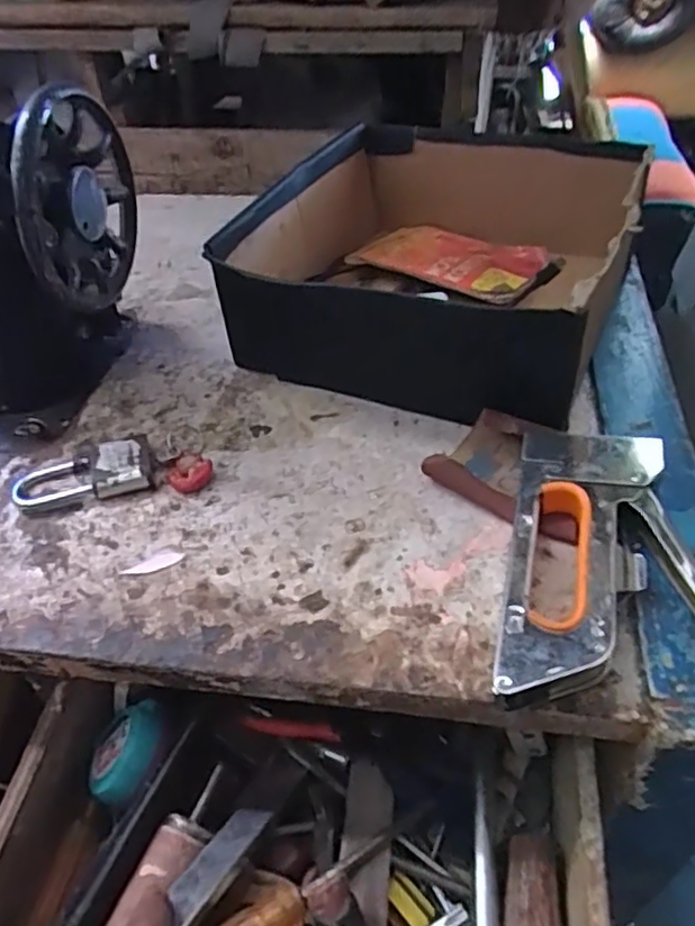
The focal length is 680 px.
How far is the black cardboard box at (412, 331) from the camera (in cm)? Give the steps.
Endpoints: (203, 252), (633, 252)
Physical size: about 35.4 cm
Size in the image = 633 - 203 = 430 px
Depth = focal length * physical size / size in the image = 680 * 35.4 / 430 = 56.0 cm
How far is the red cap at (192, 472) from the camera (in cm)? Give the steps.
Endpoints: (166, 475), (213, 475)
Physical size: about 3.1 cm
Size in the image = 213 - 166 = 47 px
Depth = focal length * physical size / size in the image = 680 * 3.1 / 47 = 44.9 cm
